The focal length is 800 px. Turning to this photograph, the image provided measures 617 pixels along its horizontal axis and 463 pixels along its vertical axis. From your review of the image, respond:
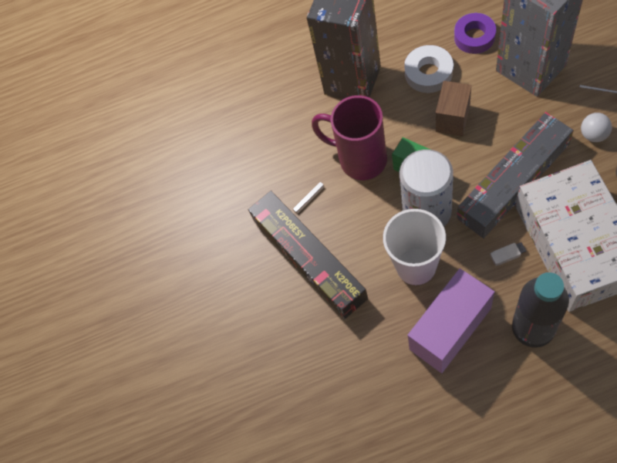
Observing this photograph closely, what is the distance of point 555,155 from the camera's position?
108.7 centimetres

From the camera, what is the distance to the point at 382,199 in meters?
1.119

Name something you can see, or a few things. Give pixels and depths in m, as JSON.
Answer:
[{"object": "box", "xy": [514, 174], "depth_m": 1.060}, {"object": "cup", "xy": [414, 245], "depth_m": 1.069}, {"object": "plug", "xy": [507, 253], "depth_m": 1.051}]

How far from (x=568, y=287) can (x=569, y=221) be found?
85 millimetres

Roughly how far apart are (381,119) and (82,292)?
0.485 metres

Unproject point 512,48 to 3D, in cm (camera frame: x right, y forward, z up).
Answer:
(28.2, 109.8, 25.3)

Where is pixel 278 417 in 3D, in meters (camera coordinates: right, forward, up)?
(-0.039, 1.019, -0.239)

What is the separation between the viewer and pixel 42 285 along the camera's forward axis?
1.144m

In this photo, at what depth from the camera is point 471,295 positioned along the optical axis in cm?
97.5

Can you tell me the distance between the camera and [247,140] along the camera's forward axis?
3.905ft

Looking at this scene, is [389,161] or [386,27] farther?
[386,27]

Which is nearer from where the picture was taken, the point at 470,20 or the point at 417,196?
the point at 417,196

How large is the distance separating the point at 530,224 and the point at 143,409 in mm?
564

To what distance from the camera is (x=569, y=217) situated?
1.000 metres

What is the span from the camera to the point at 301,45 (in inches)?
49.00

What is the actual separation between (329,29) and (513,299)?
0.426m

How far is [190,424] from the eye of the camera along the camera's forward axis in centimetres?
103.2
